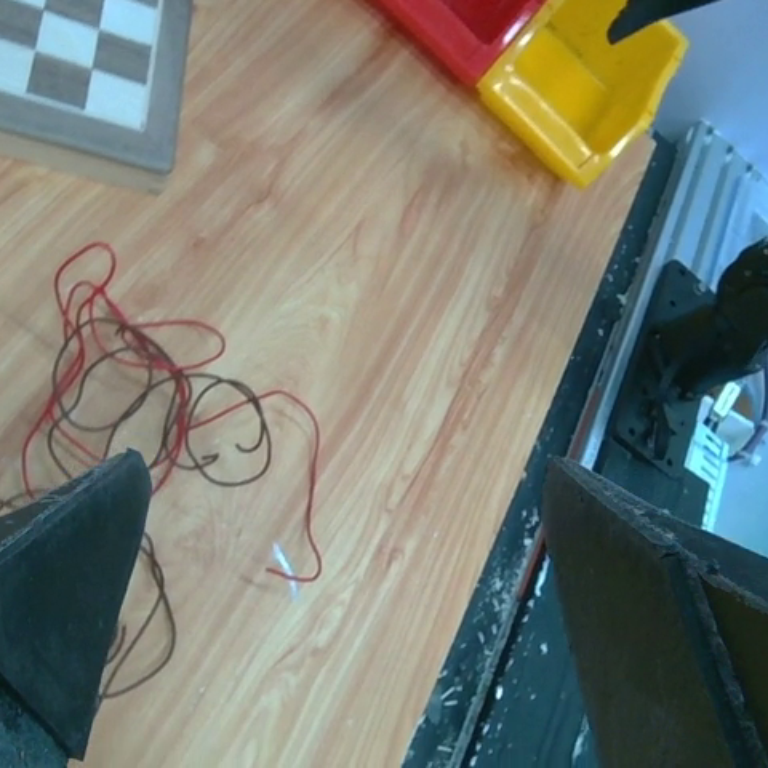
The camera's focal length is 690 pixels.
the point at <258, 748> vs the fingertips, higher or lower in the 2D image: lower
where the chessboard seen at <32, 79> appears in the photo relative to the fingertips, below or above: above
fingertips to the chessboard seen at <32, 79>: 34.4 cm
